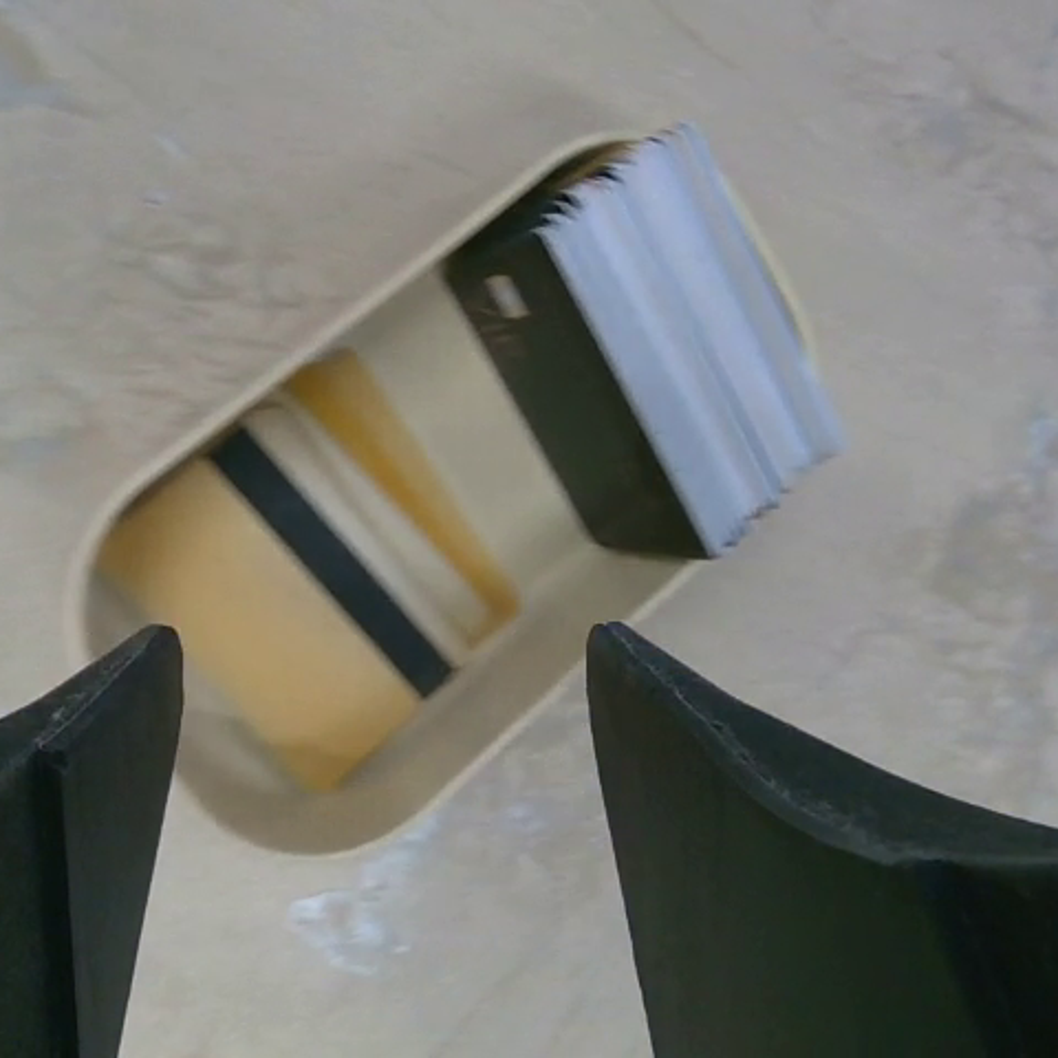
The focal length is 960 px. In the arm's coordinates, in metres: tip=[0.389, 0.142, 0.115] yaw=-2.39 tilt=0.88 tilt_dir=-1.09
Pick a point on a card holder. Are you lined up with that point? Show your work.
Card holder: pixel (371, 563)
Where the gripper would land if lowered vertically: (261, 580)
Error right in the picture: about 0.030 m
Error up in the picture: about 0.004 m
Picture right, in the arm's axes = (cos(yaw), sin(yaw)) = (cos(-2.39), sin(-2.39)) = (-0.731, -0.683)
Picture up, in the arm's axes = (-sin(yaw), cos(yaw)) = (0.683, -0.731)
Move = error right * picture right + error up * picture up = 0.030 * (-0.731, -0.683) + 0.004 * (0.683, -0.731) = (-0.019, -0.023) m
New position = tip + move = (0.389, 0.142) + (-0.019, -0.023) = (0.370, 0.119) m
Length of the move = sqrt((-0.019)^2 + (-0.023)^2) = 0.030 m
Lined up (within 0.02 m)? 0.030 >= 0.02, so no
